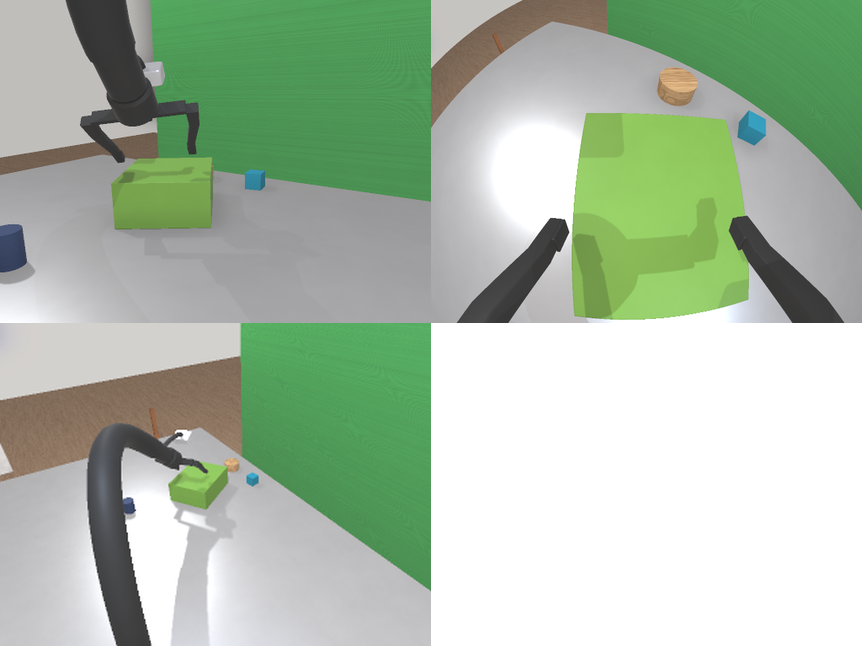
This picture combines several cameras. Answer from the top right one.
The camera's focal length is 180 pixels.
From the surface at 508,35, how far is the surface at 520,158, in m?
approx. 2.610 m
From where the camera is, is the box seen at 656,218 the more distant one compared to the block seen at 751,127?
no
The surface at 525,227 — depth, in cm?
approx. 17.2 cm
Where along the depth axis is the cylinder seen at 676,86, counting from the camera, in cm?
approx. 23.6 cm
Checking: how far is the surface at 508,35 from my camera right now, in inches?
approx. 58.1 in
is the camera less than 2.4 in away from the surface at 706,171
no
